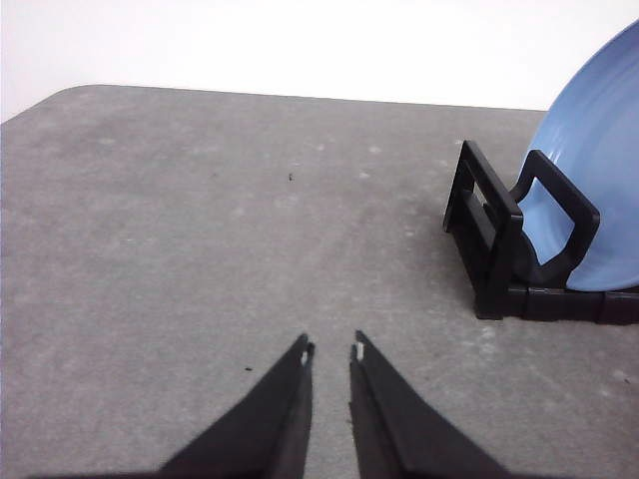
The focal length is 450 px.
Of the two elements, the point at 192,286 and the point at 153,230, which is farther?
the point at 153,230

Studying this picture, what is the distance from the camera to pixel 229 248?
354 millimetres

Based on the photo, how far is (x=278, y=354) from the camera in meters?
0.266

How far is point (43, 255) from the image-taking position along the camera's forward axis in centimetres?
33.3

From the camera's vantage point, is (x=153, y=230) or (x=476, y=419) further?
(x=153, y=230)

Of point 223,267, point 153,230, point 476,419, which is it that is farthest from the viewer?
point 153,230

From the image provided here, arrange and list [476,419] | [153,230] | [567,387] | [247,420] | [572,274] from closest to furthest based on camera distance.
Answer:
1. [247,420]
2. [476,419]
3. [567,387]
4. [572,274]
5. [153,230]

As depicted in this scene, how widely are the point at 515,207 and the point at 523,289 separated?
2.45 inches

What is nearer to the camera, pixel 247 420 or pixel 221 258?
pixel 247 420

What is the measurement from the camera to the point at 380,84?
693 mm

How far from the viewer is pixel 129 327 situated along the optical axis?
0.279m

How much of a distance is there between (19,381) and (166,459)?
3.87 inches

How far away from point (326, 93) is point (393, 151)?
0.703 feet

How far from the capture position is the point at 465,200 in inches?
14.28

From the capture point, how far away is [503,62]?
0.674 meters

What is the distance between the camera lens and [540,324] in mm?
303

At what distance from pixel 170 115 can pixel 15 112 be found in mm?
314

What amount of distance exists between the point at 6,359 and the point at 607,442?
32.4 cm

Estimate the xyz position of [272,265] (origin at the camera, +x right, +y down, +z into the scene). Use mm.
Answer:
(-45, 20, 339)

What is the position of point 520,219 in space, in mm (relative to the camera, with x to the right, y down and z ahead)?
(109, -11, 263)

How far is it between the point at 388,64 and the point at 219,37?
25.0 centimetres

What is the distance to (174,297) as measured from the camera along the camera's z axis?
303 millimetres

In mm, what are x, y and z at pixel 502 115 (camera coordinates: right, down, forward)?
(255, -185, 682)
